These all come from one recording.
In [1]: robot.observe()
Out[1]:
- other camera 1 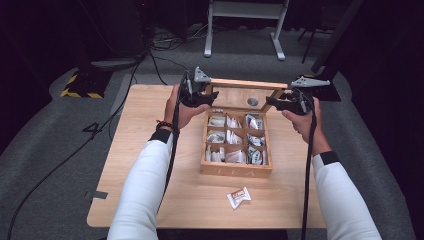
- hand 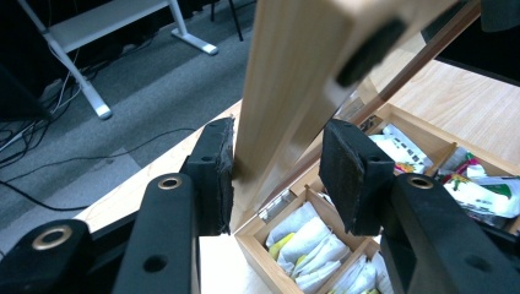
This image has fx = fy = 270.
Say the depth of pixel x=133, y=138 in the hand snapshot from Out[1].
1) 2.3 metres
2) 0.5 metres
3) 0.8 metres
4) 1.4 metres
4)

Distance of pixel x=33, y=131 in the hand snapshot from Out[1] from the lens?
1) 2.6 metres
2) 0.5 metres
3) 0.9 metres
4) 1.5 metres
4)

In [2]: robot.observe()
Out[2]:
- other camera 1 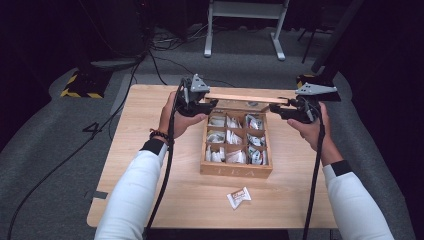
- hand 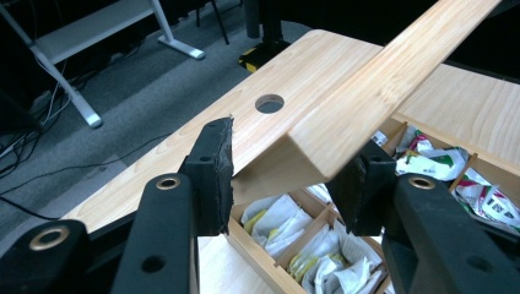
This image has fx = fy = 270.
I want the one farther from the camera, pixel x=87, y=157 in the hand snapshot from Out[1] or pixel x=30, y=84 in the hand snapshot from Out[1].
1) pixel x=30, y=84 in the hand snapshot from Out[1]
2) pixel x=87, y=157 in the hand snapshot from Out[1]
1)

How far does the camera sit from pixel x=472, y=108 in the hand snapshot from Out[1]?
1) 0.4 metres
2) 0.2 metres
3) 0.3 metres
1)

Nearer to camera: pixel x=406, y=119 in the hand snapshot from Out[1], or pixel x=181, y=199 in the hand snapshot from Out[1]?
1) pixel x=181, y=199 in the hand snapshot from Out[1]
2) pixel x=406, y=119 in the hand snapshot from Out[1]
1)

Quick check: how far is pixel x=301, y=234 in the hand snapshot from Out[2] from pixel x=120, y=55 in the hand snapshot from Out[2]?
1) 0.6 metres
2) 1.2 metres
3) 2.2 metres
3)

